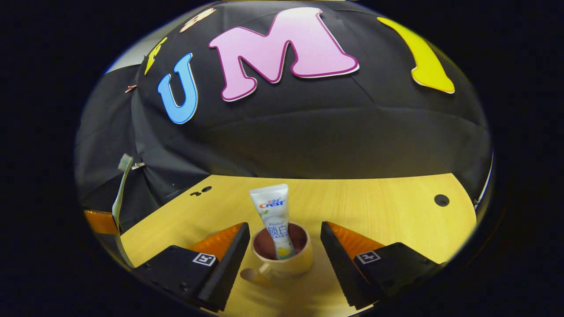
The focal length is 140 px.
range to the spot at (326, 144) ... 349 mm.
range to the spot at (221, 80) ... 313 mm.
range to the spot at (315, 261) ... 180 mm.
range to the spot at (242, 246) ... 105 mm.
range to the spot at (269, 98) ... 317 mm.
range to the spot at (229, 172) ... 624 mm.
